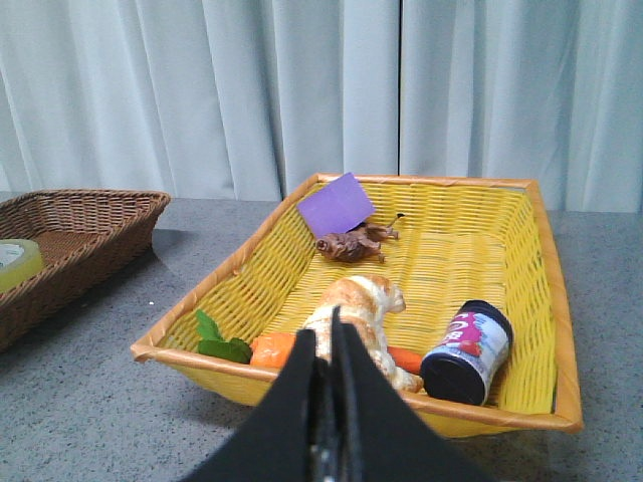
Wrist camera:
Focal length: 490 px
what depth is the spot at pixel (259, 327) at about 0.462 meters
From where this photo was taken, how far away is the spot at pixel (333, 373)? about 0.096 meters
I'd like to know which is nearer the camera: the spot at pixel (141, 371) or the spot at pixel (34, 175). the spot at pixel (141, 371)
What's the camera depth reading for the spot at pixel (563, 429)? about 0.273 meters
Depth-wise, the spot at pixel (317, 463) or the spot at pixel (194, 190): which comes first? the spot at pixel (317, 463)
